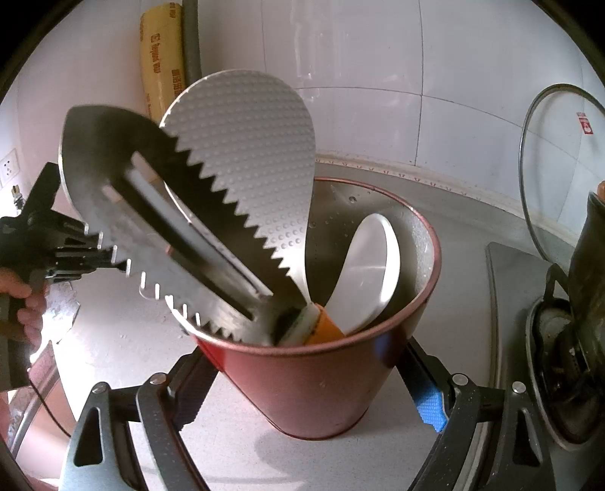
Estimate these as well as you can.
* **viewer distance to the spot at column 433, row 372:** 6.9 centimeters.
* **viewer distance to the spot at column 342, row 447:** 11.4 centimeters.
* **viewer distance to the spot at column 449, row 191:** 30.6 centimeters.
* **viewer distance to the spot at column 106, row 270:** 24.1 centimeters.
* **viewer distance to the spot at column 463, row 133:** 24.9 centimeters.
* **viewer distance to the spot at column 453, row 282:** 21.2 centimeters.
